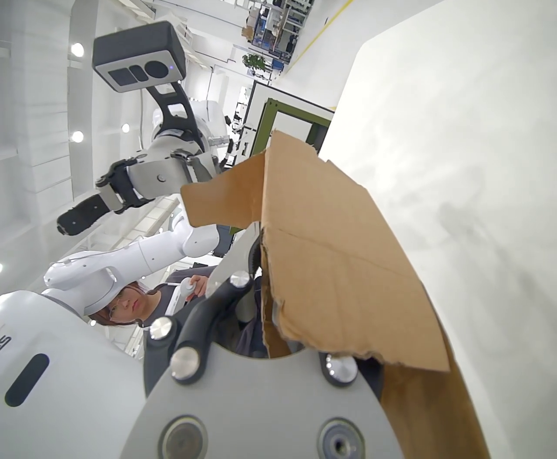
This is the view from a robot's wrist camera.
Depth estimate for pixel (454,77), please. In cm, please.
23.7 centimeters.
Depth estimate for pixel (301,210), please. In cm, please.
9.4 centimeters.
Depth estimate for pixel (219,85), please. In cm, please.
573.1 centimeters.
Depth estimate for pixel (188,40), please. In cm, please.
505.1 centimeters.
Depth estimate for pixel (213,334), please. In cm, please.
6.5 centimeters.
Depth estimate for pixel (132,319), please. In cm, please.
78.2 centimeters.
